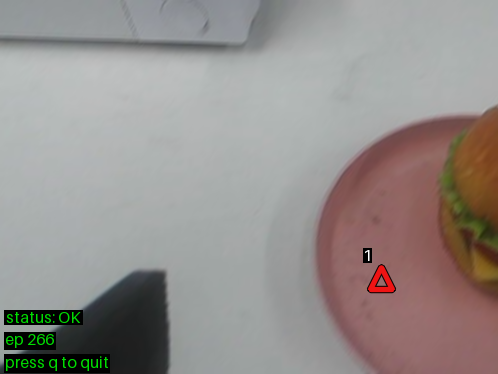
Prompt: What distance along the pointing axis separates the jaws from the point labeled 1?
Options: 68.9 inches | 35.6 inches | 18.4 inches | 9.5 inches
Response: 9.5 inches

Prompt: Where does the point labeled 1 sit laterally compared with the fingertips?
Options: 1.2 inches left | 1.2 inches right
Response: 1.2 inches right

